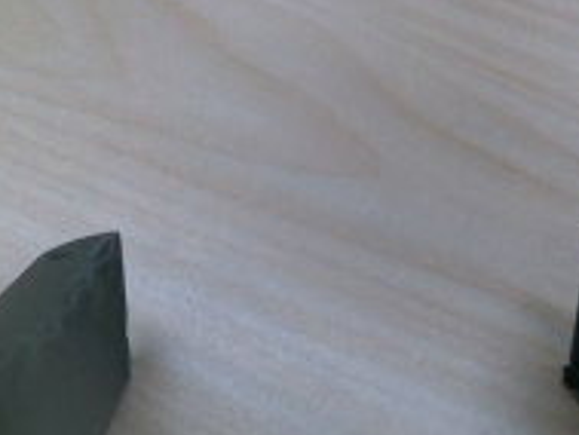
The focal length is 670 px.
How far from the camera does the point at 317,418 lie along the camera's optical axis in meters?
0.102

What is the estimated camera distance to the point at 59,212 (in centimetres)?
12.2

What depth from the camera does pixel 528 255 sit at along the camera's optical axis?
11.6cm

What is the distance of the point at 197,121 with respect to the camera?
0.435 feet

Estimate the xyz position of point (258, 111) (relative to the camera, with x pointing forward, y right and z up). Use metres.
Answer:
(0.134, -0.006, 0.021)

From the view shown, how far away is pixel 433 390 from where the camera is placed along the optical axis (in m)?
0.104

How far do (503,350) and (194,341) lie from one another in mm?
50

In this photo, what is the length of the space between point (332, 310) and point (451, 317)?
0.065 feet

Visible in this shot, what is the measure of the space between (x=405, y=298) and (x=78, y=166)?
6.6 centimetres

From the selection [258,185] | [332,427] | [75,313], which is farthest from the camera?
[258,185]

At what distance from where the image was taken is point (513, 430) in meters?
0.101

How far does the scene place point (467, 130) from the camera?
5.14 inches

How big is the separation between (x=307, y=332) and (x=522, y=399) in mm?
35

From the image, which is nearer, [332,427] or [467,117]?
[332,427]

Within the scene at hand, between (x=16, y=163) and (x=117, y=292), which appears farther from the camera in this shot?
(x=16, y=163)

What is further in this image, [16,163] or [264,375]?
[16,163]

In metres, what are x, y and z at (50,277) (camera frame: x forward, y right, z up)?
(0.079, -0.028, -0.007)

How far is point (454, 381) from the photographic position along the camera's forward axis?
0.344 ft

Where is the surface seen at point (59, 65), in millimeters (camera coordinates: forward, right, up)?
(141, -48, 32)

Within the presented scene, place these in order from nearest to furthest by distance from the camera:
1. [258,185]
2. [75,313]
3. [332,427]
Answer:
[75,313] < [332,427] < [258,185]

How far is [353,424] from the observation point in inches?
4.01

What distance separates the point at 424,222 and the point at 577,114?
1.61 inches

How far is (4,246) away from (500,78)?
102 mm
